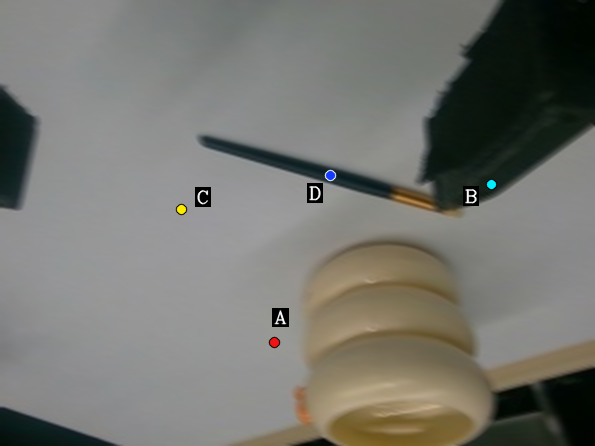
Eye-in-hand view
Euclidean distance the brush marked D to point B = 15.3 cm
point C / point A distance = 16.7 cm
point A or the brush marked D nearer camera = the brush marked D
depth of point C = 25.1 cm
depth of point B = 7.4 cm
